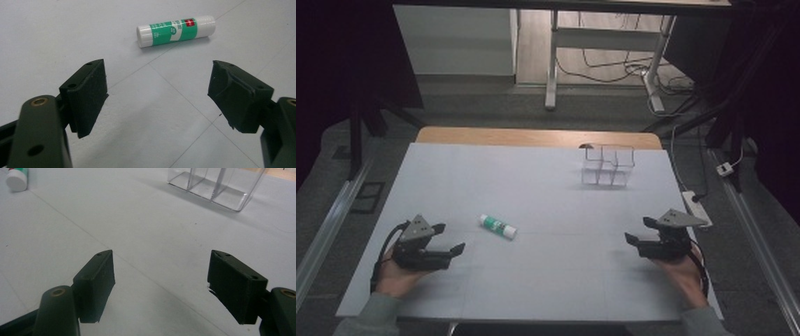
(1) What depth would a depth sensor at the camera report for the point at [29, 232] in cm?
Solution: 19 centimetres.
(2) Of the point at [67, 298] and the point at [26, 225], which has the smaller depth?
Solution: The point at [67, 298].
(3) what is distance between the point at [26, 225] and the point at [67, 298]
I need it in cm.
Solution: 20 centimetres.
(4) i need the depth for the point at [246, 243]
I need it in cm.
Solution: 18 centimetres.
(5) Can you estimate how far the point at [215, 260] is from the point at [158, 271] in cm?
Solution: 7 centimetres.
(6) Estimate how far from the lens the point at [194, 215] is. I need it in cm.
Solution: 21 centimetres.
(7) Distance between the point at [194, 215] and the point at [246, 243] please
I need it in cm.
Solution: 7 centimetres.
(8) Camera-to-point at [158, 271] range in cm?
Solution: 16 centimetres.
